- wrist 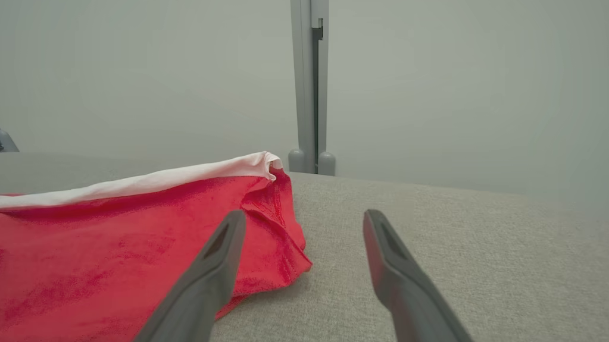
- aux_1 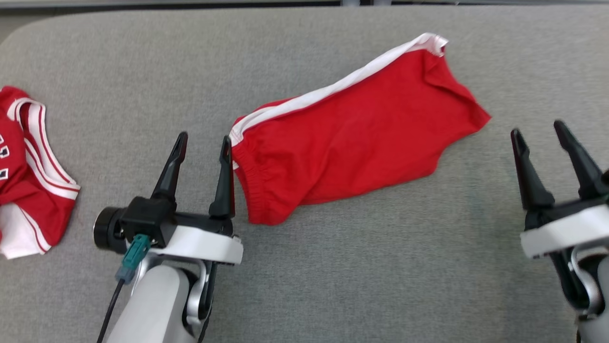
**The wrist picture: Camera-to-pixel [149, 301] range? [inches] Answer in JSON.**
{"estimate_in": 7.0}

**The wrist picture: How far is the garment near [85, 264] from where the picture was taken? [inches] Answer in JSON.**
{"estimate_in": 7.3}

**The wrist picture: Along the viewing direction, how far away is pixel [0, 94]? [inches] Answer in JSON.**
{"estimate_in": 32.3}

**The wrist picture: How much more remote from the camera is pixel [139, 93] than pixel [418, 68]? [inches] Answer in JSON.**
{"estimate_in": 6.7}

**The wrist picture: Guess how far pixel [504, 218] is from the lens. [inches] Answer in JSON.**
{"estimate_in": 10.9}

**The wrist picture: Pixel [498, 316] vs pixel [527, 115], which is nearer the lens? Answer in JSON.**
{"estimate": "pixel [498, 316]"}

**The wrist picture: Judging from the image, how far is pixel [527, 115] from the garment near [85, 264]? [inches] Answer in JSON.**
{"estimate_in": 26.3}

